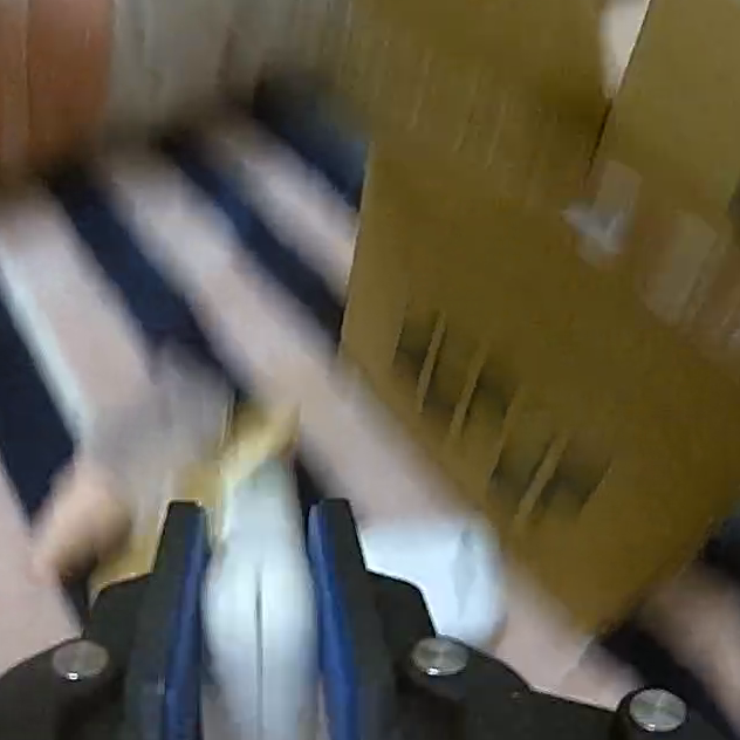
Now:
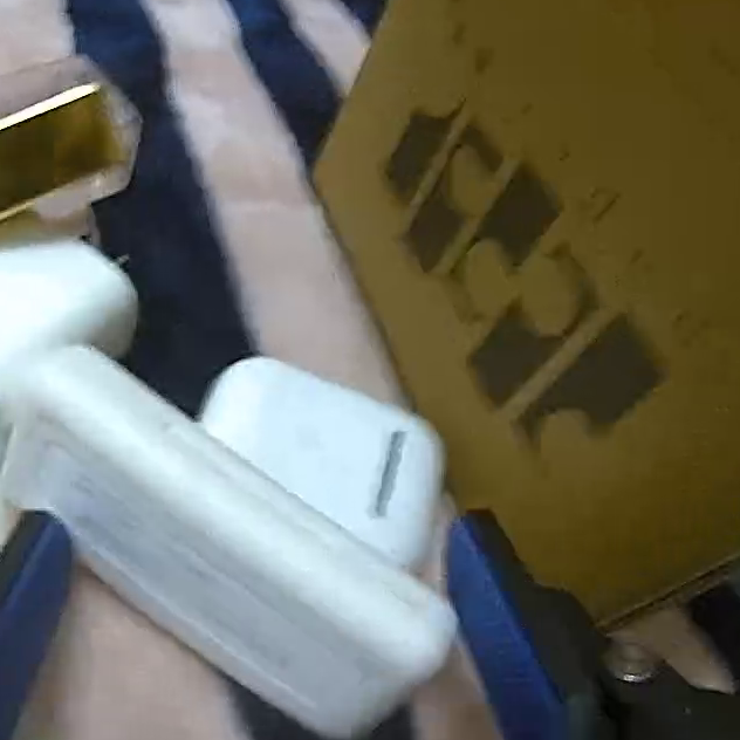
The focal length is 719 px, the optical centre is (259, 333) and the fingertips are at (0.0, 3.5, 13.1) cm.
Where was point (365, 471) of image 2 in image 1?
[453, 567]
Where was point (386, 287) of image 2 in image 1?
[425, 432]
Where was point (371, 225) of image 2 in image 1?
[400, 396]
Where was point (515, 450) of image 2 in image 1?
[541, 514]
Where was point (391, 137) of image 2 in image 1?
[393, 333]
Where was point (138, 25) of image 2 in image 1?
[171, 269]
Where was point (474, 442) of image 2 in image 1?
[514, 517]
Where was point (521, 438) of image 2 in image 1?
[541, 511]
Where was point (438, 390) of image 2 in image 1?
[482, 490]
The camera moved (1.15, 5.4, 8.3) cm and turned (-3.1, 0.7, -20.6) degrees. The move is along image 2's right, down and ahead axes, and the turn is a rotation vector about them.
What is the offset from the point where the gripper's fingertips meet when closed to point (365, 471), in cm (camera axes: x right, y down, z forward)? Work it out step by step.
Same point in image 1: (453, 567)
Lens distortion: too large to triangulate
Depth by eye: about 13.8 cm
Right of the camera = (x - centre x) * depth / focal length = (365 - 259) * 13.8 / 719 = 2.0 cm
Down from the camera = (y - centre y) * depth / focal length = (471 - 333) * 13.8 / 719 = 2.6 cm
Offset = (right, down, depth) - fingertips = (2.0, 2.6, 13.8) - (0.0, 3.5, 13.1) = (2.0, -0.9, 0.7) cm
Between the fingers? maybe
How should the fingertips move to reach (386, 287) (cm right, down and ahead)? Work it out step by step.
Same point in image 1: (425, 432)
Lens distortion: small
Corrected for the turn = (425, 432) rotated by (3.1, -0.7, 20.6) degrees = (377, 443)
Disparity in y = 443 - 287 = 156 px
Pixels from centre = 443 - 333 = 110 px
Depth = (focal length * move down - pixels from centre * move ahead) / disparity = (719 * 5.4 - 110 * 8.3) / 156 = (3882.6 - 913) / 156 = 2969.6 / 156 = 19.0 cm
Right of the camera = (x - centre x) * depth / focal length = (386 - 259) * 19.0 / 719 = 3.4 cm
Down from the camera = (y - centre y) * depth / focal length = (287 - 333) * 19.0 / 719 = -1.2 cm
Offset = (right, down, depth) - fingertips = (3.4, -1.2, 19.0) - (0.0, 3.5, 13.1) = (3.4, -4.7, 5.9) cm
Between the fingers? no
